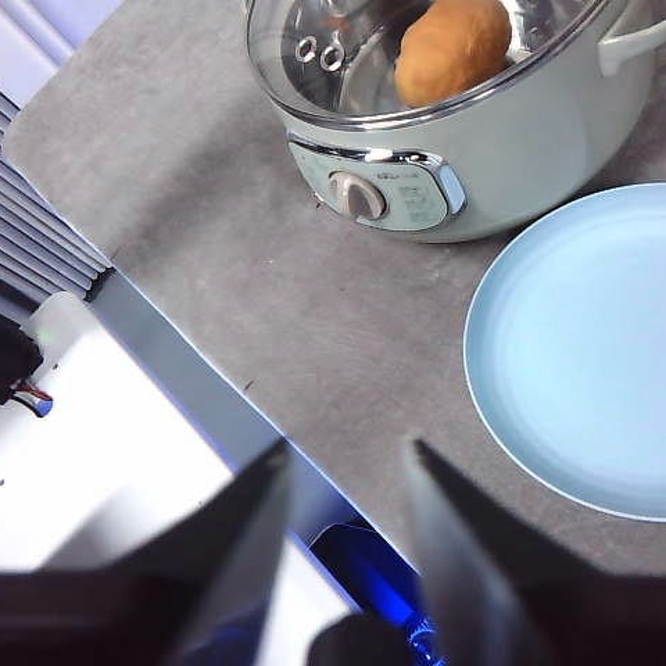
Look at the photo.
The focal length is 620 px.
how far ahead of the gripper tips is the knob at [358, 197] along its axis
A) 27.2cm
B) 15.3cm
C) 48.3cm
A
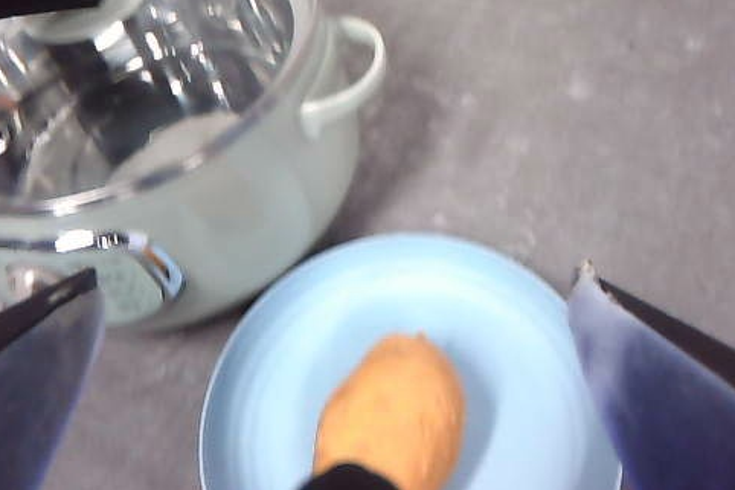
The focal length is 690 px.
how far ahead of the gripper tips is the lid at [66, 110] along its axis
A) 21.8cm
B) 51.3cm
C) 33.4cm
C
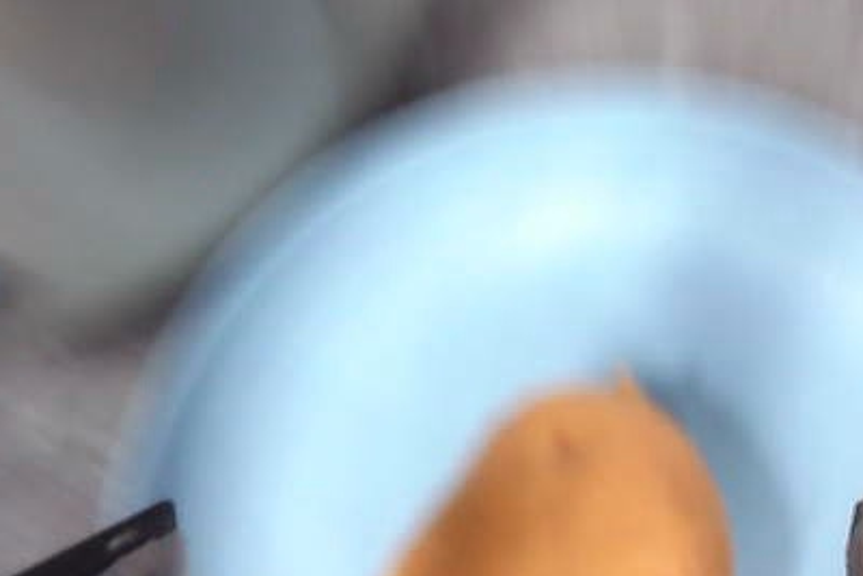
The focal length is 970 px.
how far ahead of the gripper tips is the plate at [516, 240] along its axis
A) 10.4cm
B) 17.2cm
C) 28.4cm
A
